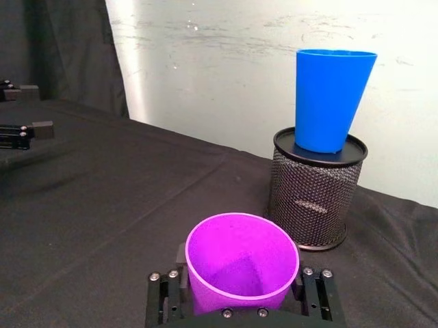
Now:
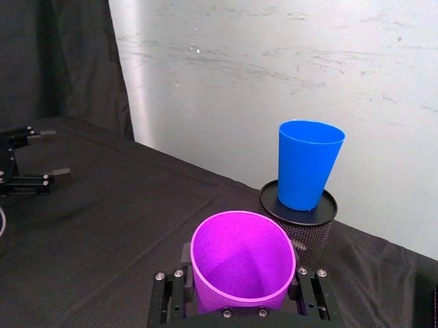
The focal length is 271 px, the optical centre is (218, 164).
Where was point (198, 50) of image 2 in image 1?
[195, 28]
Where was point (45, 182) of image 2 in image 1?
[22, 133]
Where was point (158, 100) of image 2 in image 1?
[155, 85]
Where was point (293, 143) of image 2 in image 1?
[316, 59]
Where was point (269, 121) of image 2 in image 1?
[273, 98]
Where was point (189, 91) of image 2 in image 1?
[188, 72]
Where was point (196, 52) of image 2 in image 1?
[193, 29]
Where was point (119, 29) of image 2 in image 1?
[113, 12]
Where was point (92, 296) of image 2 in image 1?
[78, 262]
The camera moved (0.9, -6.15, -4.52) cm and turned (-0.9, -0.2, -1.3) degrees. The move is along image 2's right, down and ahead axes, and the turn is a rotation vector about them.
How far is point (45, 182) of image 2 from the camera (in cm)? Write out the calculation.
Same point in image 1: (22, 133)
Lens distortion: small
Corrected for the turn = (22, 133) rotated by (0.9, 0.2, 1.3) degrees = (24, 124)
Parallax in y = 124 - 182 = -58 px
Pixels from centre = 124 - 164 = -40 px
Depth = (focal length × move down - pixels from centre × move ahead) / parallax = (271 × (-6.15) - (-40) × (-4.52)) / (-58) = (-1666.65 - 180.8) / (-58) = -1847.45 / (-58) = 31.9 cm
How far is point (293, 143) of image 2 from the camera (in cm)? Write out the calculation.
Same point in image 1: (316, 59)
Lens distortion: small
Corrected for the turn = (316, 59) rotated by (0.9, 0.2, 1.3) degrees = (320, 56)
Parallax in y = 56 - 143 = -87 px
Pixels from centre = 56 - 164 = -108 px
Depth = (focal length × move down - pixels from centre × move ahead) / parallax = (271 × (-6.15) - (-108) × (-4.52)) / (-87) = (-1666.65 - 488.16) / (-87) = -2154.81 / (-87) = 24.8 cm
